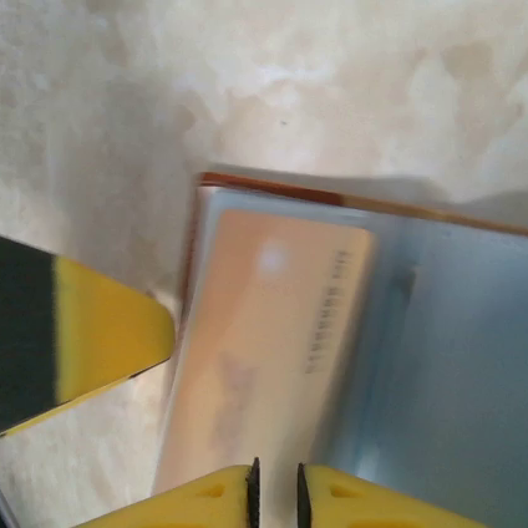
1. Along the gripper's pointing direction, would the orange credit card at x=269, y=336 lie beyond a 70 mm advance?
no
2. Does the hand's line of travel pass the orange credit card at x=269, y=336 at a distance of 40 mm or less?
yes
